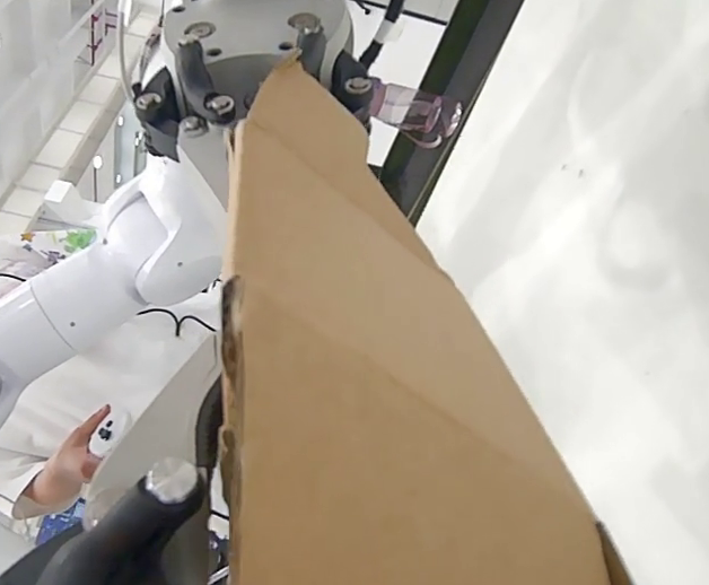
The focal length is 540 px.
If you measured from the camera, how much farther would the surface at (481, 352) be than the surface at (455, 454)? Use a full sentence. From the camera, the surface at (481, 352) is more distant than the surface at (455, 454) by 1.0 inches.
